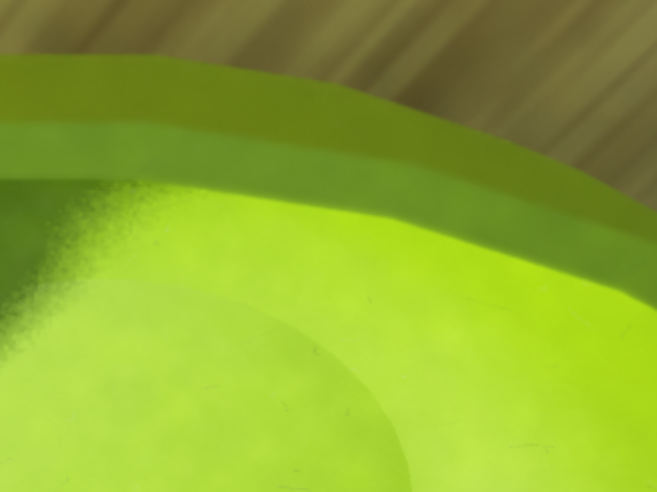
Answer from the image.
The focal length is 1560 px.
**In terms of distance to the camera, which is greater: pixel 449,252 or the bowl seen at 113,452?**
the bowl seen at 113,452

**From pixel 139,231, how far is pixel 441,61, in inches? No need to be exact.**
1 in

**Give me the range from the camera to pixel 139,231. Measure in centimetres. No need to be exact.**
13 cm

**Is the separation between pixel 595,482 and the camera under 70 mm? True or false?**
false

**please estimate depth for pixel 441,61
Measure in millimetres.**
127 mm

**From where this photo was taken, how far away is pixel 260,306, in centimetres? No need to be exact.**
13 cm

